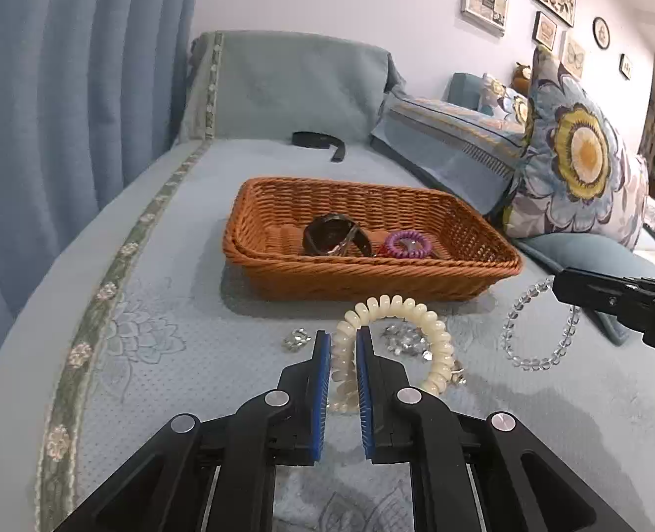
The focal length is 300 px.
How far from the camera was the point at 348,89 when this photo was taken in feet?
3.404

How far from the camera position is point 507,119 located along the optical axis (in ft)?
3.518

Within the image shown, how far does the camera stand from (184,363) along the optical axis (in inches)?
7.98

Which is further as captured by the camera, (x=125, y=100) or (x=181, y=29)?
(x=181, y=29)

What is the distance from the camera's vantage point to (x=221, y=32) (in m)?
0.859

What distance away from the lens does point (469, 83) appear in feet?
3.742

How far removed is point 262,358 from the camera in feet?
0.715

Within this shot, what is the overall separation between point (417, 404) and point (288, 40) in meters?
1.245

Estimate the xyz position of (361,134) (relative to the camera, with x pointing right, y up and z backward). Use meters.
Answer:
(0.127, 0.514, -1.105)

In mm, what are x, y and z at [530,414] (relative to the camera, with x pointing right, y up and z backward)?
(162, -121, -183)

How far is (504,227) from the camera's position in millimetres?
497

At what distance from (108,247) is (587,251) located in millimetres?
734

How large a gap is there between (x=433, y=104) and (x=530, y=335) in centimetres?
88.3

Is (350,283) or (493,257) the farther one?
(493,257)

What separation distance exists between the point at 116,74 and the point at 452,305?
78.7 centimetres

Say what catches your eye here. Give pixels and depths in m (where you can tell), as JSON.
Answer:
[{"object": "sofa seat", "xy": [157, 347], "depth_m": 0.210}, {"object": "clear bead bracelet", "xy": [540, 327]}, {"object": "cream spiral hair tie", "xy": [396, 342]}]

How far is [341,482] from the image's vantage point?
14.5 cm

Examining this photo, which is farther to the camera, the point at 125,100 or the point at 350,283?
the point at 125,100
